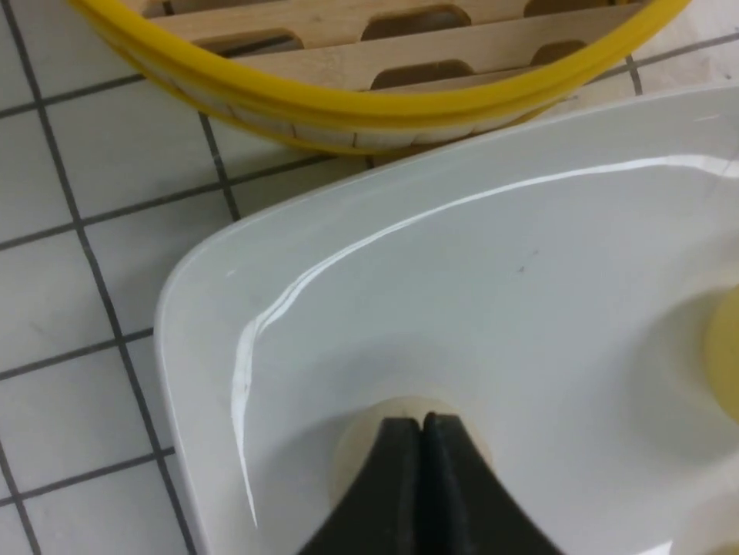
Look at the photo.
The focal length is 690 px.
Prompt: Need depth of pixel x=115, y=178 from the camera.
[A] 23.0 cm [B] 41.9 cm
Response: [A]

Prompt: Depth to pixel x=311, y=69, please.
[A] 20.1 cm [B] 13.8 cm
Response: [A]

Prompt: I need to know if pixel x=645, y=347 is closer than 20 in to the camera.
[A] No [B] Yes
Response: [B]

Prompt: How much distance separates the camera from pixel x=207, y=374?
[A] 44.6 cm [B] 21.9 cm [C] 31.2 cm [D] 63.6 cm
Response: [B]

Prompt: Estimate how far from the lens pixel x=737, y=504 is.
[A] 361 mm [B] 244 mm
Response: [B]

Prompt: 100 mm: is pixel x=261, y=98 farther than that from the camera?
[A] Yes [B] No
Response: [A]

